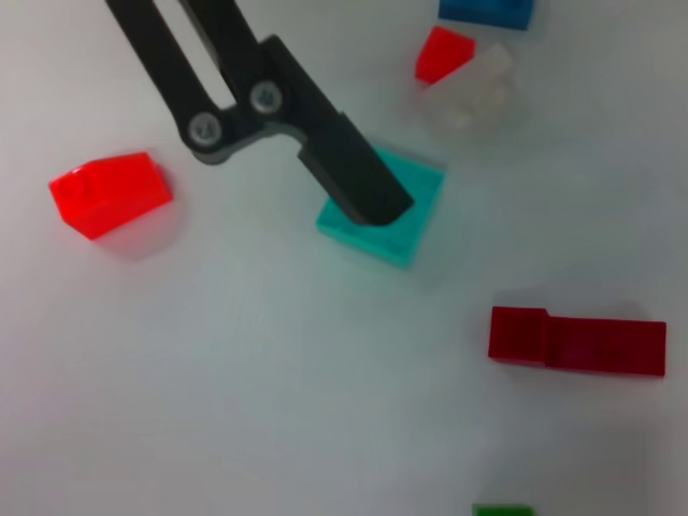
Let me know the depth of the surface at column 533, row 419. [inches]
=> 7.7 in
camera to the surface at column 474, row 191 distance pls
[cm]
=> 21.6 cm
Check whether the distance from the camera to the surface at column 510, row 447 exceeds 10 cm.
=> Yes
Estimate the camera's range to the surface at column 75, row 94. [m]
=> 0.237 m
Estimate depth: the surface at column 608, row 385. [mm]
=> 196 mm
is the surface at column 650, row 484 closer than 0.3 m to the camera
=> Yes
